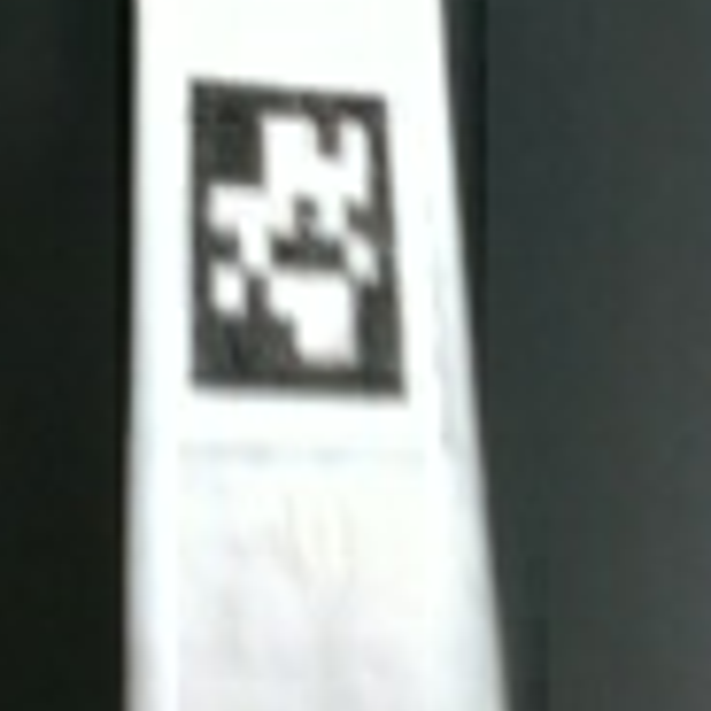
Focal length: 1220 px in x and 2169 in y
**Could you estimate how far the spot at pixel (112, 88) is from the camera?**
Approximately 15.4 cm.

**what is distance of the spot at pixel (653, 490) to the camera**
Approximately 14.7 cm.

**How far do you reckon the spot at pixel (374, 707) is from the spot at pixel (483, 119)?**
Approximately 7.3 cm.

